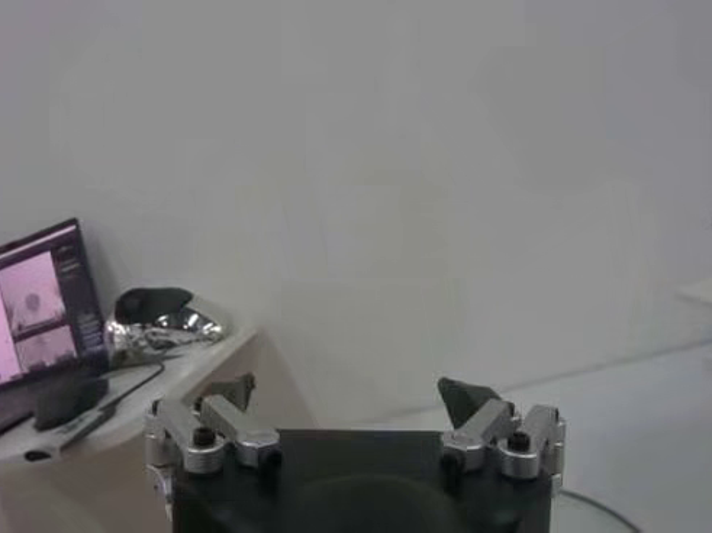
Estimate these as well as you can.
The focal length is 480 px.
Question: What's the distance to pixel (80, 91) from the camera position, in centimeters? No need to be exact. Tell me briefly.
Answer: Around 75 cm.

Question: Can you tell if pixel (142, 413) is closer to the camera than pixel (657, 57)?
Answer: Yes

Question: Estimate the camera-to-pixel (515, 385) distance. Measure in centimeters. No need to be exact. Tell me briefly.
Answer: 70 cm or so.

